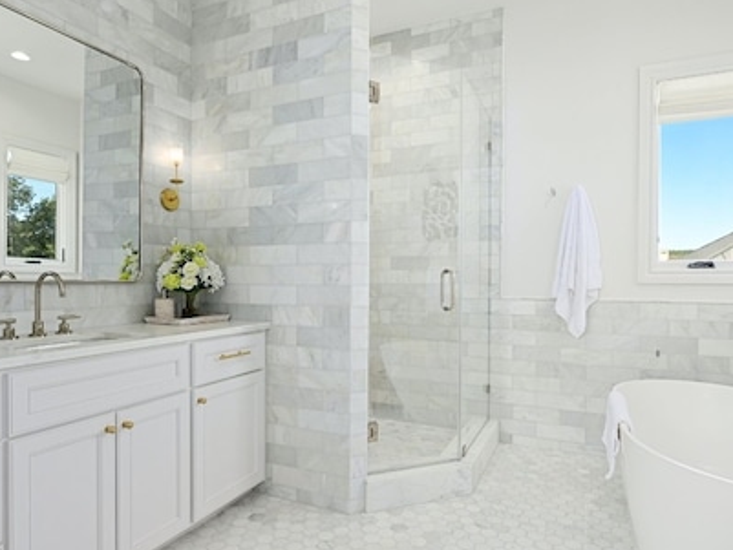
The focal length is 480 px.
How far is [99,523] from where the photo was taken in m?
1.67

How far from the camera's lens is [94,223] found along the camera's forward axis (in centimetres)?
228

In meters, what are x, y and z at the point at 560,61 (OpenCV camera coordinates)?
(1.31, -1.43, 3.18)

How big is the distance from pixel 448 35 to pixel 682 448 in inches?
121

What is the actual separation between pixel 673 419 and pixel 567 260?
1.08 metres

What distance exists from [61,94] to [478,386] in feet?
9.20

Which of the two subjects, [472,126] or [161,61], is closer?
[161,61]

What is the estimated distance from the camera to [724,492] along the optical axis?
1.46 m

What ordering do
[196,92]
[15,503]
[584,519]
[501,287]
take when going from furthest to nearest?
[501,287]
[196,92]
[584,519]
[15,503]

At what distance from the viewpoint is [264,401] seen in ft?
8.25

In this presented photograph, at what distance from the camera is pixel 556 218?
3.18 metres

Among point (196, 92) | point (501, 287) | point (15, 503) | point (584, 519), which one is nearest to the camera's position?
point (15, 503)

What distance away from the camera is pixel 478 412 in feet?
10.4

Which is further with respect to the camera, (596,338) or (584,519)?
(596,338)

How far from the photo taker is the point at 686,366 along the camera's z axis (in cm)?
286

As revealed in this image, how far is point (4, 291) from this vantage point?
1962 millimetres

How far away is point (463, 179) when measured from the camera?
3.01 m

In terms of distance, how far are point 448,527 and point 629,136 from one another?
254 cm

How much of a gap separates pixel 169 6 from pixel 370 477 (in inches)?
107

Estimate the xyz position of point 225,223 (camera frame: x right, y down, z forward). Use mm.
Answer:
(-768, -280, 2670)

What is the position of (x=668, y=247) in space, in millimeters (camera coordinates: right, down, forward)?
(1924, -173, 2986)

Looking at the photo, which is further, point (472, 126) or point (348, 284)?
point (472, 126)

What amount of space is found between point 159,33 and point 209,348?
1.73 m
